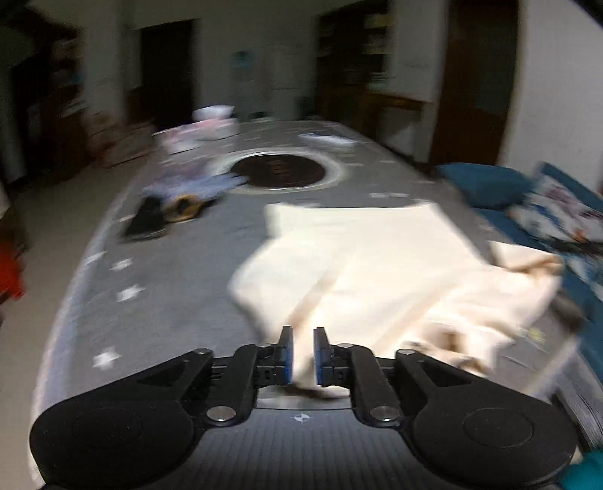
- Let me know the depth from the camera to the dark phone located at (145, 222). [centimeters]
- It's about 38.2 cm away.
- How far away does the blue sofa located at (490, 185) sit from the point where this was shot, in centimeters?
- Somewhere near 114.4 cm.
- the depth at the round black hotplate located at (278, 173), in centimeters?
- It's 57.7 cm away.
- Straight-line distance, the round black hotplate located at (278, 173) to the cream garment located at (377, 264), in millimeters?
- roughly 347 mm
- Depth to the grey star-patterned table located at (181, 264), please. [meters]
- Looks like 0.320 m.
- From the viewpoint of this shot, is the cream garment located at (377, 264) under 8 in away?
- No
